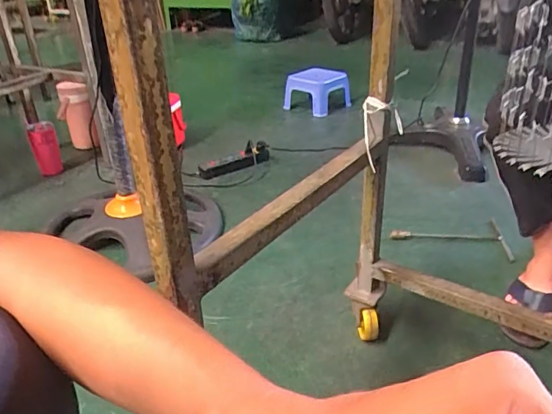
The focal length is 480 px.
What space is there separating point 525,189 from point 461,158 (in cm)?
77.7

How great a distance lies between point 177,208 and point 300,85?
1.727 metres

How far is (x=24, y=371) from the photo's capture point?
26.1 centimetres

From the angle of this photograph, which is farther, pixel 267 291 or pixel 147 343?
pixel 267 291

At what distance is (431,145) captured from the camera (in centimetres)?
176.2

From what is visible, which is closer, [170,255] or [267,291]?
[170,255]

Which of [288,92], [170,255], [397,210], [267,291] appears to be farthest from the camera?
[288,92]

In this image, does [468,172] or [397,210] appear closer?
[397,210]

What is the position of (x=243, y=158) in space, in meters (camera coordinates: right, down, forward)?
(-0.113, -0.169, 1.663)

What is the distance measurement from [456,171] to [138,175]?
1.368 m

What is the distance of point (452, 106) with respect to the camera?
6.214 feet

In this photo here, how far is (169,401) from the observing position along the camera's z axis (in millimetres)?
216

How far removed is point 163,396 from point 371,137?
25.76 inches

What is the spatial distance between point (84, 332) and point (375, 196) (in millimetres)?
664

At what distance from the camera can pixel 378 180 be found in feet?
2.725

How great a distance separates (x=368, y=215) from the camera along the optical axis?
881 millimetres

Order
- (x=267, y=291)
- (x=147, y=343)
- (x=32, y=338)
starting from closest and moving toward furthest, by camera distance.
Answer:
1. (x=147, y=343)
2. (x=32, y=338)
3. (x=267, y=291)

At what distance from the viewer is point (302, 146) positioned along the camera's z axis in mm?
1730

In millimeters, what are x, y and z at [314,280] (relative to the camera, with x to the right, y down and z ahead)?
(90, 173, 1127)

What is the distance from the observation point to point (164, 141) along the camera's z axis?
39.7 cm

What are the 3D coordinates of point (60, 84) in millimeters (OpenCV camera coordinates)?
(-714, -405, 1594)

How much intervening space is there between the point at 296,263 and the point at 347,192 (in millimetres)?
370

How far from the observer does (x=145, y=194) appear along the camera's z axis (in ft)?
1.365
